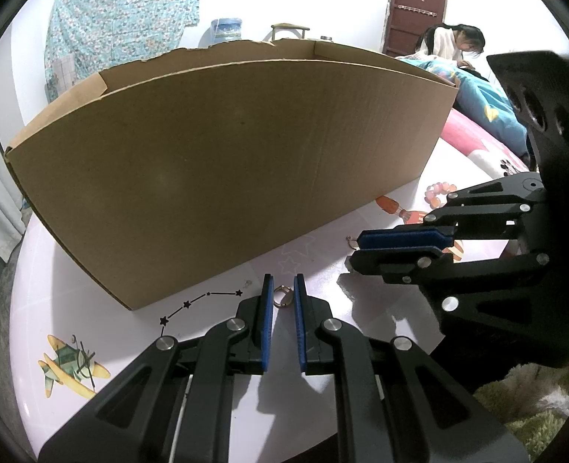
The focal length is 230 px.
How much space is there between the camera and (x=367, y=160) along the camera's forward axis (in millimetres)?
132

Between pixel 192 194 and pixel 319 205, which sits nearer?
pixel 192 194

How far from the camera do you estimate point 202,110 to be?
59 mm

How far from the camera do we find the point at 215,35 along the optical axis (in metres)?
1.21

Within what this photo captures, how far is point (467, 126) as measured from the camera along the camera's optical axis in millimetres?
301

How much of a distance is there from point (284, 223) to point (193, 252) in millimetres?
54

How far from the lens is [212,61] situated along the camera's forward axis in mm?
205

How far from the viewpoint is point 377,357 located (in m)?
0.07

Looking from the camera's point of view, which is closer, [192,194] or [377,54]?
[192,194]

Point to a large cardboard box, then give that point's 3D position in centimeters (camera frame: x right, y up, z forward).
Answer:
(226, 167), at (-2.1, 2.4, 8.1)

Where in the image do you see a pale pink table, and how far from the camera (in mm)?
[96,308], 105 mm

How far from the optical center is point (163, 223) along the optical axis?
0.270 feet

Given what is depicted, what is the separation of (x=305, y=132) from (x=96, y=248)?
0.327 ft

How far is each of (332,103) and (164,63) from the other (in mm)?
222

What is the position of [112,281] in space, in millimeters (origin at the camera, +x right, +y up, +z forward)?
(-84, -25, 86)

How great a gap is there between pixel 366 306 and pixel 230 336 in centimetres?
8.9

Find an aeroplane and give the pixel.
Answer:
(72,365)

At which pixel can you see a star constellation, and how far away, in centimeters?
[187,305], 12.0 centimeters

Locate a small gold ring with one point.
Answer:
[282,296]

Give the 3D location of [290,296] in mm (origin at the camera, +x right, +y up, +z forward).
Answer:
(3, -38, 129)

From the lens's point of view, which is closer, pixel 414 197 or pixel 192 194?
pixel 192 194

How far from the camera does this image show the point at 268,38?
1551 millimetres

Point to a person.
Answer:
(450, 39)
